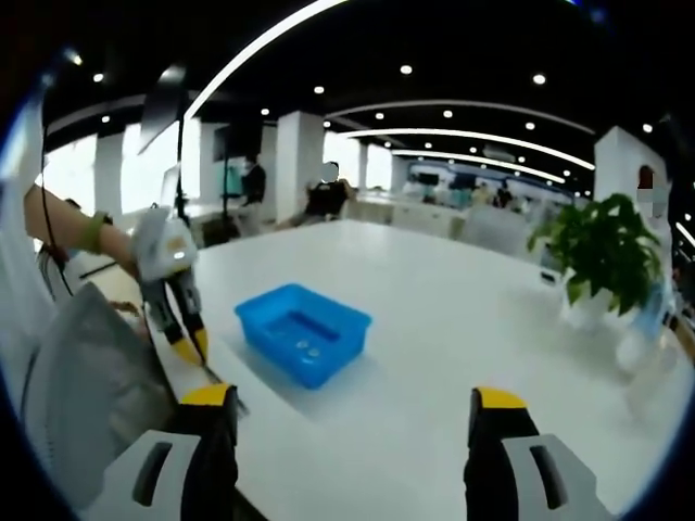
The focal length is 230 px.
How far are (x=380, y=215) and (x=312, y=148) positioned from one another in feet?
5.745

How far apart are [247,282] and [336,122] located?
15.837ft

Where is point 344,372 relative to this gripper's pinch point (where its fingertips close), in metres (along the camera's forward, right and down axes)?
(0.153, -0.012, 0.062)

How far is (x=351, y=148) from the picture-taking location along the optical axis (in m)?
4.977

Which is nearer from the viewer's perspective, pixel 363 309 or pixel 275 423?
pixel 275 423

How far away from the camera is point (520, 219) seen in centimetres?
121.5

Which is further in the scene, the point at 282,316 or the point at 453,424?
the point at 282,316

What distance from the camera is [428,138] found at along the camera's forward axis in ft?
15.180

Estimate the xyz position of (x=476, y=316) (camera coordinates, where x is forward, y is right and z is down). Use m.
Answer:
(0.414, 0.254, 0.080)

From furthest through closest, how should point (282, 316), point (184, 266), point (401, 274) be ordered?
point (401, 274), point (282, 316), point (184, 266)

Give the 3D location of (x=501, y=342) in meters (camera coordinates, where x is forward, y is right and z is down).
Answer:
(0.334, 0.266, 0.116)

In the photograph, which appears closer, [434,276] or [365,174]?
[434,276]

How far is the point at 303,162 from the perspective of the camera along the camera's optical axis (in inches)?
139.88

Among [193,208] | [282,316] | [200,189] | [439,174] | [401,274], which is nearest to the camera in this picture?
[282,316]

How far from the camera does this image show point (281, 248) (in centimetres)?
76.7

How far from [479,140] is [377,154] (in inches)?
98.27

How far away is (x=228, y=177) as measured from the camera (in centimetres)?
160.9

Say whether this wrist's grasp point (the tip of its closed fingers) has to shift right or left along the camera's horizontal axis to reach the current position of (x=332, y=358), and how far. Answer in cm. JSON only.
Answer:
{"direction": "left", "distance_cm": 2.5}

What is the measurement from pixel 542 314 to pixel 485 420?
21.40 inches

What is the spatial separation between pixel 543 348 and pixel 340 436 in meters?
0.387

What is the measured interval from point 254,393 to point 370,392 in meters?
0.139

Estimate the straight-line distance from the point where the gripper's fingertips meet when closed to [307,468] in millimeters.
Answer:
125

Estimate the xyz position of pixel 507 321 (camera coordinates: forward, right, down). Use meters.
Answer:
(0.394, 0.326, 0.094)

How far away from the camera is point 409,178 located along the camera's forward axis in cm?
524.5

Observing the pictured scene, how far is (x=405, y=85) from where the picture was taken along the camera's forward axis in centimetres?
240.7

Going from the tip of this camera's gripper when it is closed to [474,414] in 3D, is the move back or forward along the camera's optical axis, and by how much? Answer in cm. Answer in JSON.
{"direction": "back", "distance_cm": 4.7}

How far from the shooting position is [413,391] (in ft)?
0.824
